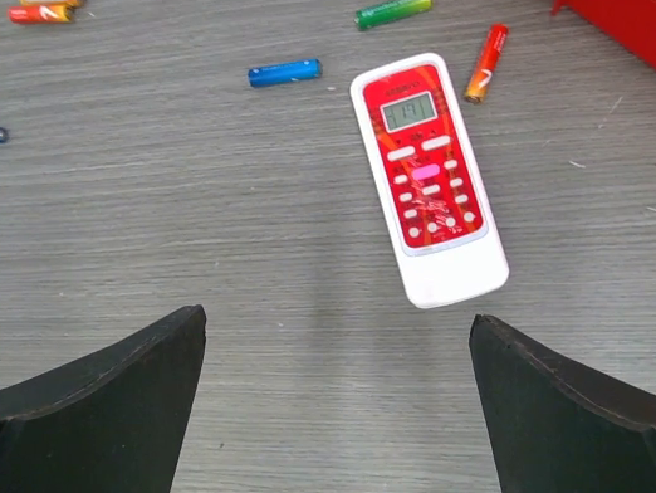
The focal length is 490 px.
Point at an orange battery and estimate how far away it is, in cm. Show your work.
Position in the image: (475, 93)
Edge pixels: (471, 103), (503, 26)
Apparent span = √((503 - 471)² + (103 - 26)²) = 83 px
Actual span ≈ 4.5 cm
Depth = focal length · actual span / apparent span = 490 · 4.5 / 83 = 26.6 cm
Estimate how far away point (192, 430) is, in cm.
28.4
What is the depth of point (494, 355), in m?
0.126
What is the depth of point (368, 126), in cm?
26.5
